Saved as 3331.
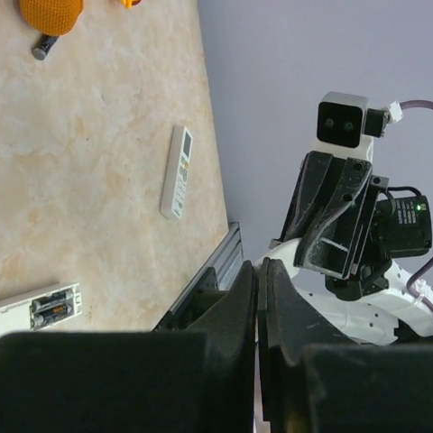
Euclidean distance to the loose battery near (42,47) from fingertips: 13 inches
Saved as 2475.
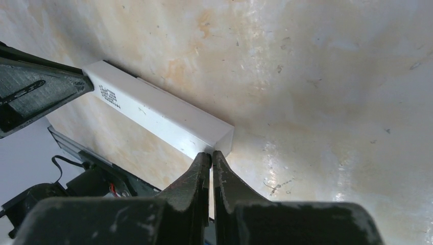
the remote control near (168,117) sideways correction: Left by 1 inch
